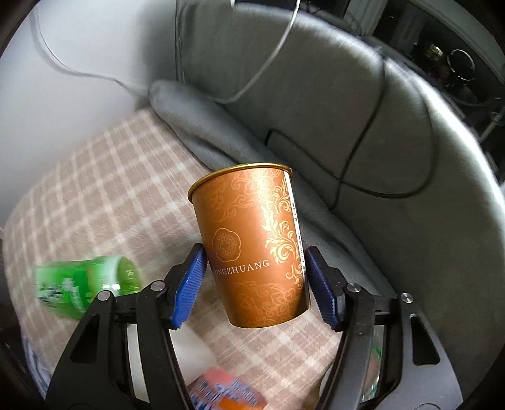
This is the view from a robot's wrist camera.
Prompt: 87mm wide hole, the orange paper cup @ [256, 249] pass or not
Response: Yes

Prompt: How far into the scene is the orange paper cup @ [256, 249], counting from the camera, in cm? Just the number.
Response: 8.6

